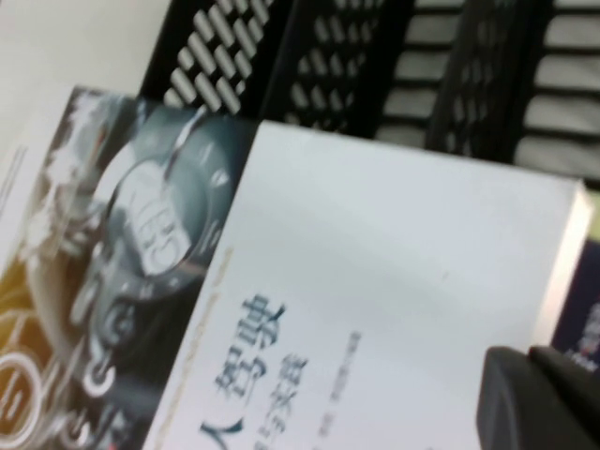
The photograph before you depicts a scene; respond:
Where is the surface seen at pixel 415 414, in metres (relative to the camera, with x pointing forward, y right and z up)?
(0.144, 0.030, -0.045)

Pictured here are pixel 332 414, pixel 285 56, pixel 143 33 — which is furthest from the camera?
pixel 143 33

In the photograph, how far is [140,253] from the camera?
0.664 ft

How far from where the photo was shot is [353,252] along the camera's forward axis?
0.162 metres

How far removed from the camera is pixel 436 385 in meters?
0.143

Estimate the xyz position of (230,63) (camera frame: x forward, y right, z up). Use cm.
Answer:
(34.3, -4.1, 10.5)

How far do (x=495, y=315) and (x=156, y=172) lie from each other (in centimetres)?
12.8

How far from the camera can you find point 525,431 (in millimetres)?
84

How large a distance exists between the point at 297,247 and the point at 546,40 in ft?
0.648

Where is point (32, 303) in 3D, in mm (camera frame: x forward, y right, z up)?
(225, -104, -26)

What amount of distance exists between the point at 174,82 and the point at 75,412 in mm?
187

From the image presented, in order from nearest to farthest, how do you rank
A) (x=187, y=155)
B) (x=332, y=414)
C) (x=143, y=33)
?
(x=332, y=414) → (x=187, y=155) → (x=143, y=33)

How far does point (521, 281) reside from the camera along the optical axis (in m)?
0.140

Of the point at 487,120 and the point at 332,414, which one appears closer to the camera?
the point at 332,414

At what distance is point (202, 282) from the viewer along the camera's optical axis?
0.610 feet

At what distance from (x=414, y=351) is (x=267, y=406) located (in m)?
0.046

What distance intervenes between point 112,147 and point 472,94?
153 millimetres

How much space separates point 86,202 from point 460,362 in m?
0.153

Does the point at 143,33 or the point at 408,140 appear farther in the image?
the point at 143,33

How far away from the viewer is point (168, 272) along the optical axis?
0.194m

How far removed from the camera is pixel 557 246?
13.8cm

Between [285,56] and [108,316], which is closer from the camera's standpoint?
[108,316]

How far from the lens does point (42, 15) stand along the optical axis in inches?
20.81
